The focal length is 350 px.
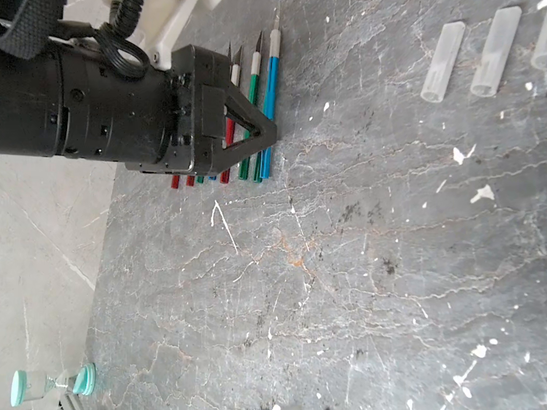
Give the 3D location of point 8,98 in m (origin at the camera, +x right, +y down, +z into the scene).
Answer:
(-0.120, -0.045, 0.174)

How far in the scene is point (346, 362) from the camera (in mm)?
219

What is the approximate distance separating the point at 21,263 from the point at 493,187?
71.5 centimetres

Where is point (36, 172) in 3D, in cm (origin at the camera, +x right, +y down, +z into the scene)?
(-40.3, -5.0, 64.2)

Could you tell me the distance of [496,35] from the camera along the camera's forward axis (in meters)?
0.185

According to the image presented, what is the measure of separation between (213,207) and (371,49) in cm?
20.8

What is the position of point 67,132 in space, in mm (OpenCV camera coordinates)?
(-103, -33, 189)

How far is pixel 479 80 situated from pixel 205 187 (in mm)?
281

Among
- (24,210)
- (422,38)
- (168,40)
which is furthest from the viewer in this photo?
(24,210)

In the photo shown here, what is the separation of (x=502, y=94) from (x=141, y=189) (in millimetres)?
475

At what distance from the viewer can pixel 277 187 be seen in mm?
301

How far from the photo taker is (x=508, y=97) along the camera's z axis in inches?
6.87

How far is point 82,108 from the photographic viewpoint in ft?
0.624

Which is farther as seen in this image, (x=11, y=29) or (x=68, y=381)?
(x=68, y=381)

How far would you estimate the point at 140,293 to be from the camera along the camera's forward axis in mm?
480

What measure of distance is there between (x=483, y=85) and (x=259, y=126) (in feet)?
0.507

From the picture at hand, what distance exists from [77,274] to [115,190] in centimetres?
18.4

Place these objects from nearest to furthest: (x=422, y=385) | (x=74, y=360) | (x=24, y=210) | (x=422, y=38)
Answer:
(x=422, y=385), (x=422, y=38), (x=24, y=210), (x=74, y=360)

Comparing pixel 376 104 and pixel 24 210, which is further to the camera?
pixel 24 210

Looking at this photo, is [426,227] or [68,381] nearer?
[426,227]

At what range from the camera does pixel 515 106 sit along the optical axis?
6.75 inches

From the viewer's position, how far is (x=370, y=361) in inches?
8.11

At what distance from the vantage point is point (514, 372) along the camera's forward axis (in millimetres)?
150
